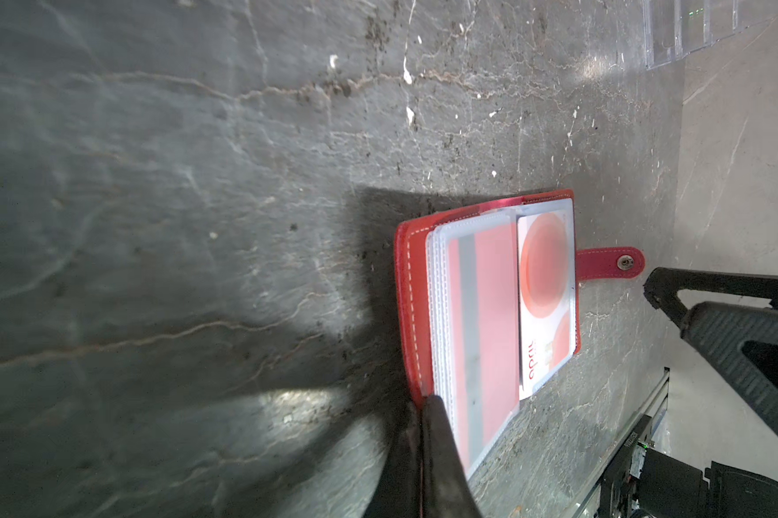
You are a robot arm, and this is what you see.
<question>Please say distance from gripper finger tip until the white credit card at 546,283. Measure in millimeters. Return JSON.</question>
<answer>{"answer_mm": 94}</answer>
